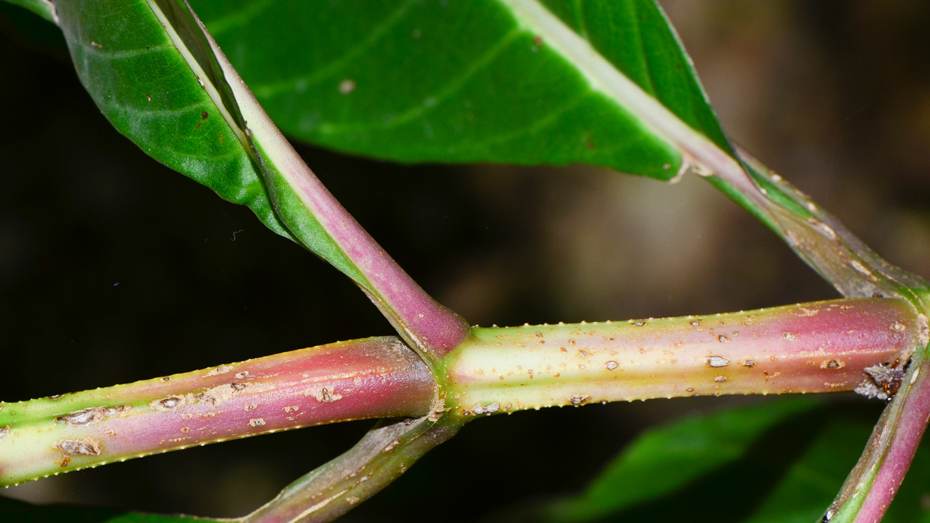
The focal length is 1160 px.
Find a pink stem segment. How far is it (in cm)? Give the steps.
Pixel: (684, 357)
Opposite edges: (448, 373), (921, 334)
Apparent size = √((921 - 448)² + (373 - 334)²) = 475 px
True size ≈ 3.2 cm
Distance from the camera = focal length · true size / apparent size = 1160 · 3.2 / 475 = 7.8 cm
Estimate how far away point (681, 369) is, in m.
0.078
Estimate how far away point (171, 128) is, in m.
0.076
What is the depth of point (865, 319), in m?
0.080
